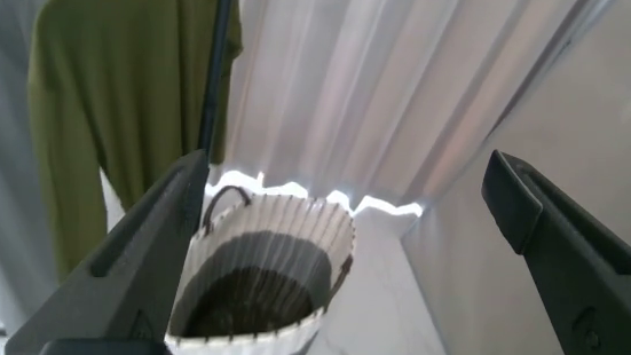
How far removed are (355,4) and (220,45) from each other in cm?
68.3

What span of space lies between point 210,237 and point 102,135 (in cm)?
34.3

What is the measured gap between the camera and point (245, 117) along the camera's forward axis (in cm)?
136.0

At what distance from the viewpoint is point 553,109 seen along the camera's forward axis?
1.128 metres

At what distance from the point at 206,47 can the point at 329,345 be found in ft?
3.095

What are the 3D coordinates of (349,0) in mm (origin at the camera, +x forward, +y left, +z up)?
(1124, -107, 546)

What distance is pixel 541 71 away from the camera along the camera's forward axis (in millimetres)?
1390

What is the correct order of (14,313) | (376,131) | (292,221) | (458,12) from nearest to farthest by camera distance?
(14,313) → (292,221) → (458,12) → (376,131)

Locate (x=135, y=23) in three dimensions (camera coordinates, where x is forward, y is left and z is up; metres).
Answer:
(0.523, 0.257, 0.220)

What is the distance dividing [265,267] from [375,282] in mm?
491

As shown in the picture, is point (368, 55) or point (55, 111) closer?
point (55, 111)

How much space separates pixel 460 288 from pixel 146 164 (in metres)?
1.118

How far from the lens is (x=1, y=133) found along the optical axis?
535 millimetres

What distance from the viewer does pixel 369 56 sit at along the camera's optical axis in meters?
1.237

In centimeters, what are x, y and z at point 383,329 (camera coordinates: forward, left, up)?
(125.5, -23.1, -51.5)

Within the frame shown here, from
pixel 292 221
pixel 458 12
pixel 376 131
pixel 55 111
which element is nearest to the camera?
pixel 55 111

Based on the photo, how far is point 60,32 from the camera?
464 mm

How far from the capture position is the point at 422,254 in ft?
5.016

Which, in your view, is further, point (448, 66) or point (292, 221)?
point (448, 66)

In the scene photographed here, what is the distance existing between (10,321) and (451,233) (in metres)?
1.313

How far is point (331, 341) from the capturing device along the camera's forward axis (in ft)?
3.820

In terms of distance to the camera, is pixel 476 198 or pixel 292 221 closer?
pixel 292 221

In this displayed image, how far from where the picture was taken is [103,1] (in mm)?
480
